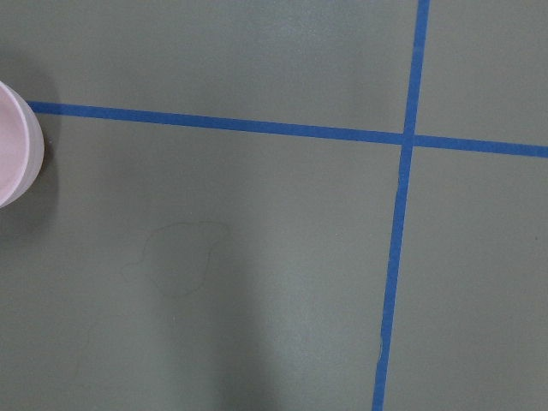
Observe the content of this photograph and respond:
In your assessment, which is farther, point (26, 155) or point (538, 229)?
point (538, 229)

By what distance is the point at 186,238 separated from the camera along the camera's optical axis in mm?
365

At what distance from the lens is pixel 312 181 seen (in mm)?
360

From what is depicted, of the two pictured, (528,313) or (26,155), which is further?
(528,313)

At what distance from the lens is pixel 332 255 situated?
1.197 ft

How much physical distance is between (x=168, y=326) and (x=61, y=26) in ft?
0.952

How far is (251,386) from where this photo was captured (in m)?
0.374

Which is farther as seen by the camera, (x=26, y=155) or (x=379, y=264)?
(x=379, y=264)

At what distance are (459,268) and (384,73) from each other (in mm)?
191

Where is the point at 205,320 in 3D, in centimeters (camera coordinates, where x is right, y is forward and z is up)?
(-6.5, 37.0, -10.9)

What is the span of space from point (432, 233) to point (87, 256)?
31.9cm

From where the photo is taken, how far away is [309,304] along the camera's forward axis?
1.208ft

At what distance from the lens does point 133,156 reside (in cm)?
36.0

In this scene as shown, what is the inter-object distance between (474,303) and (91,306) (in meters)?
0.358

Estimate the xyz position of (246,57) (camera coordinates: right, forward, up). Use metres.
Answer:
(-0.025, 0.353, 0.131)

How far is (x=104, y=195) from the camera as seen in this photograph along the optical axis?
0.363 metres

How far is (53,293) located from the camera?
0.369m

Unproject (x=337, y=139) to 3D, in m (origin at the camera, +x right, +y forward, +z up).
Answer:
(0.057, 0.357, 0.058)

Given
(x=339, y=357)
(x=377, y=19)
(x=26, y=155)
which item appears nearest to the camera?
(x=26, y=155)

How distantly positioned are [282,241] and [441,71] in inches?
8.20

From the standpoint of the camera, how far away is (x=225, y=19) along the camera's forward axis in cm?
35.0

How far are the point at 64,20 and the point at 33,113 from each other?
0.305 ft

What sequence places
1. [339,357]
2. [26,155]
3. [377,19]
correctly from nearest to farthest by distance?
1. [26,155]
2. [377,19]
3. [339,357]
